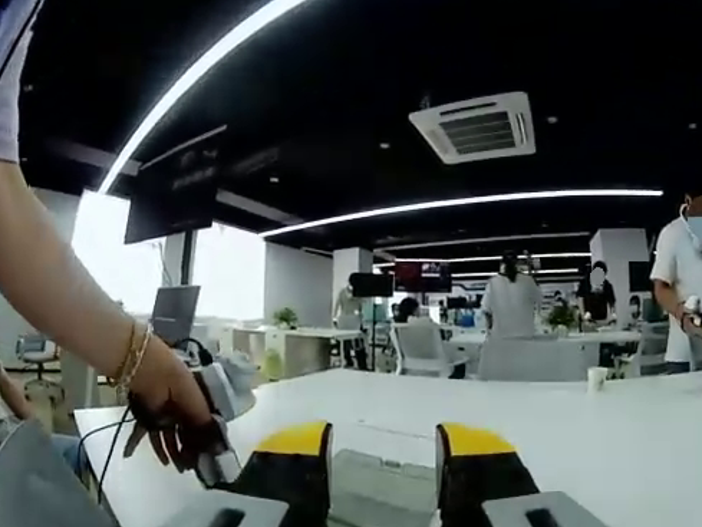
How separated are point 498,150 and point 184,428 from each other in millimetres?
3028

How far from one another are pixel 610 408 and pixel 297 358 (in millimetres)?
4128

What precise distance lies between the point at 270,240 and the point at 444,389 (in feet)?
17.392

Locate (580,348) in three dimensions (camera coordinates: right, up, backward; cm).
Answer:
(91.8, -32.3, -92.3)

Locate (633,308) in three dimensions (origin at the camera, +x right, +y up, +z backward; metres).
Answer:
(3.843, -0.504, -2.749)

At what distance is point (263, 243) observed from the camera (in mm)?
5857

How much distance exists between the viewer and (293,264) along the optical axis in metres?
6.028

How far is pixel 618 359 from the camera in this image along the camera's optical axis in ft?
6.348

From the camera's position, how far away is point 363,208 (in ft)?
15.399

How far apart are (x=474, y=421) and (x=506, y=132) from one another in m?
2.445

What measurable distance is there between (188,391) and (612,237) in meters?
6.007

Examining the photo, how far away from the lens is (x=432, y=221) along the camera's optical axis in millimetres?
5091

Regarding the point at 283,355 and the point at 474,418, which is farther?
the point at 283,355

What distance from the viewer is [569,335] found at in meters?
2.363

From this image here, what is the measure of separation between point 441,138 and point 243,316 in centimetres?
437.9

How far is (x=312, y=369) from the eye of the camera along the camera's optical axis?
4390 mm

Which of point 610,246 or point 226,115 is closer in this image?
point 226,115

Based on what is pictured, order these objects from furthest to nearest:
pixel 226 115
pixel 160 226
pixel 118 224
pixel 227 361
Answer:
pixel 118 224, pixel 226 115, pixel 160 226, pixel 227 361

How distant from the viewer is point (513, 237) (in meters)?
5.182

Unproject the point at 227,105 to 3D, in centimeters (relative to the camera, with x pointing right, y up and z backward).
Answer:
(-116.4, 148.5, -238.2)

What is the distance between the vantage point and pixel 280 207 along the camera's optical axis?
4.818 metres

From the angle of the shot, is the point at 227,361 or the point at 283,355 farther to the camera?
the point at 283,355

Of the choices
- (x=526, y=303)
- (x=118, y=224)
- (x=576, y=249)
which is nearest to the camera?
(x=526, y=303)
